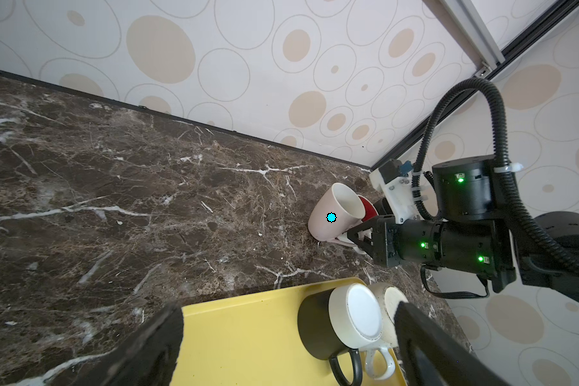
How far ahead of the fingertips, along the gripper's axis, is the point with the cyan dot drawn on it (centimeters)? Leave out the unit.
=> 28.0
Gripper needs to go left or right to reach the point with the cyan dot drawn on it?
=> right
